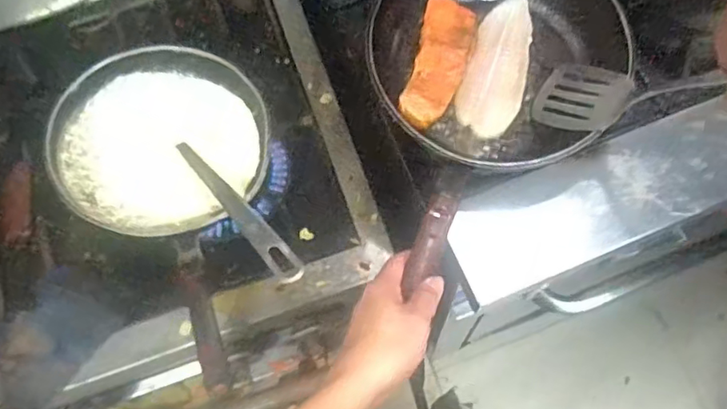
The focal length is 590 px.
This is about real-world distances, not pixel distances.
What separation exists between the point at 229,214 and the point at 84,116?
0.259m

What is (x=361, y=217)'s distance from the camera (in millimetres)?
793

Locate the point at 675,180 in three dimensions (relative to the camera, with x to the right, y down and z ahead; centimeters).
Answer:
(35.8, -2.7, 65.5)

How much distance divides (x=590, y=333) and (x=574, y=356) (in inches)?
2.93

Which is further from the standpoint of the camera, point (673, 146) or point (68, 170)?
point (68, 170)

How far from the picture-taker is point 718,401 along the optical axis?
141.0 centimetres

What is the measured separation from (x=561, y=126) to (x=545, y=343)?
98.1 cm

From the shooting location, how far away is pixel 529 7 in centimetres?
73.8

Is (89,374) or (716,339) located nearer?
(89,374)

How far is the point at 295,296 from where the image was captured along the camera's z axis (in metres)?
0.757

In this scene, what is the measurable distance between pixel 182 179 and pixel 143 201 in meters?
0.062

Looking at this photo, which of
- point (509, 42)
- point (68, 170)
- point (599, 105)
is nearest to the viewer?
point (599, 105)

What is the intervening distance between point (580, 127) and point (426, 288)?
27.7 centimetres

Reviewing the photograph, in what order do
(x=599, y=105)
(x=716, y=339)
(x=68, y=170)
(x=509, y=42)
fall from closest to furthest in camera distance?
(x=599, y=105)
(x=509, y=42)
(x=68, y=170)
(x=716, y=339)

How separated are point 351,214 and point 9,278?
1.499ft

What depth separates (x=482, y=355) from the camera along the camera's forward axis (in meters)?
1.501

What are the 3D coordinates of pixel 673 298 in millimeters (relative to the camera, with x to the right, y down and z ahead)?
(805, 242, 1460)

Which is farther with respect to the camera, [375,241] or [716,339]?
[716,339]

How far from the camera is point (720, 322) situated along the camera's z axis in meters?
1.430

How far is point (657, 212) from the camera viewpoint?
2.140 ft

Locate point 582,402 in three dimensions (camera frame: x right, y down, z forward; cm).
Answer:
(57.3, 51.6, 146.9)

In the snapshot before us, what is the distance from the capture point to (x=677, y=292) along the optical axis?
4.791 feet

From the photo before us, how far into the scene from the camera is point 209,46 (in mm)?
928
